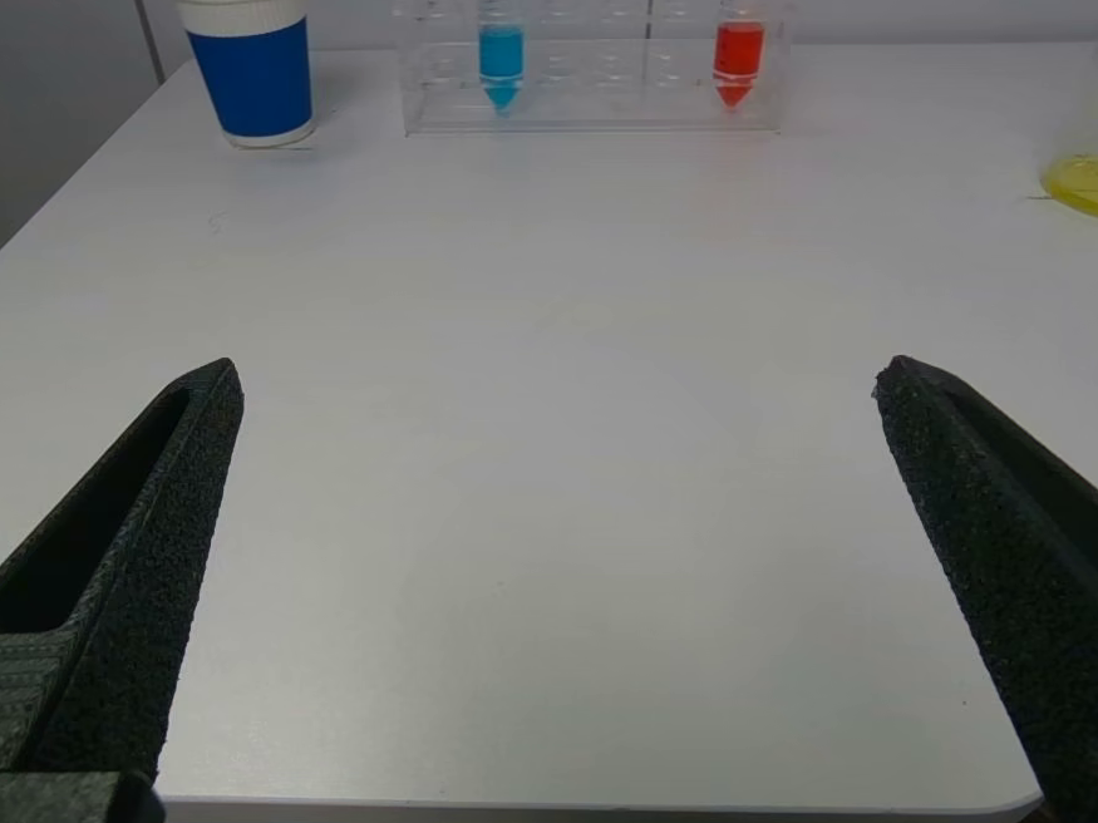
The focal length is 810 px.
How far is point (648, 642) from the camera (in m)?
0.238
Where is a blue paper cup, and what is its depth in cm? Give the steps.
Pixel: (244, 0)
Endpoints: (196, 58), (308, 52)
Size in pixels = √((308 − 196)² + (58 − 52)²) = 112 px
Real size ≈ 6.5 cm
Depth = focal length × real size ÷ size in pixels = 810 × 6.5 ÷ 112 = 47.0 cm
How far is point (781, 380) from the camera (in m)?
0.328
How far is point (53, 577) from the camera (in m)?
0.081
